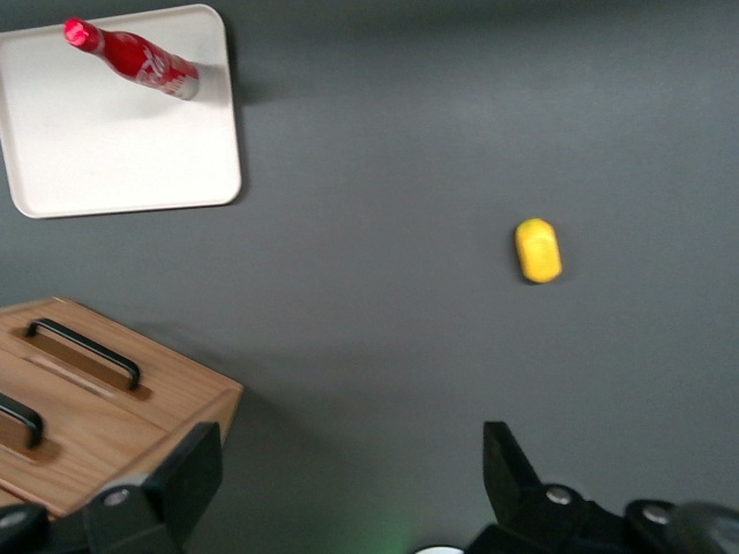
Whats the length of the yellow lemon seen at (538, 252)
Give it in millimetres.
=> 85 mm
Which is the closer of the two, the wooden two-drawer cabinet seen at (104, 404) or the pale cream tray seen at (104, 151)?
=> the wooden two-drawer cabinet
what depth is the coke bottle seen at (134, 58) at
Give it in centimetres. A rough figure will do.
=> 50 cm
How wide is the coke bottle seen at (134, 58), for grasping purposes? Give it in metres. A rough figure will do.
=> 0.05 m
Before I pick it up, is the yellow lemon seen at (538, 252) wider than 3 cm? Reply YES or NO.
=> YES
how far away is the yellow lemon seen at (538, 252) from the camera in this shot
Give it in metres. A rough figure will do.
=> 0.55 m
